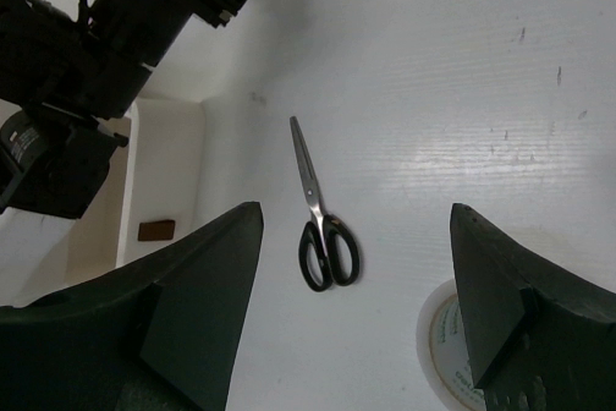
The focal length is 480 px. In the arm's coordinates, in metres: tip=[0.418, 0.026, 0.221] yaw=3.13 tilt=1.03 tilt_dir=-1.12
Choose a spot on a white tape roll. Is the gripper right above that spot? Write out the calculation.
White tape roll: at (447, 351)
Spot straight below the gripper: (549, 184)
Error right in the image ≈ -0.059 m
Error up in the image ≈ -0.114 m
Image right, in the arm's axes = (cos(yaw), sin(yaw)) = (cos(3.13), sin(3.13)) = (-1.000, 0.012)
Image up, in the arm's axes = (-sin(yaw), cos(yaw)) = (-0.012, -1.000)
Move = error right * image right + error up * image up = -0.059 * (-1.000, 0.012) + (-0.114) * (-0.012, -1.000) = (0.060, 0.113) m
Target = tip + move = (0.418, 0.026) + (0.060, 0.113) = (0.478, 0.139) m
Length of the move = sqrt(0.060^2 + 0.113^2) = 0.128 m
Lined up (within 0.02 m)? 0.128 >= 0.02, so no
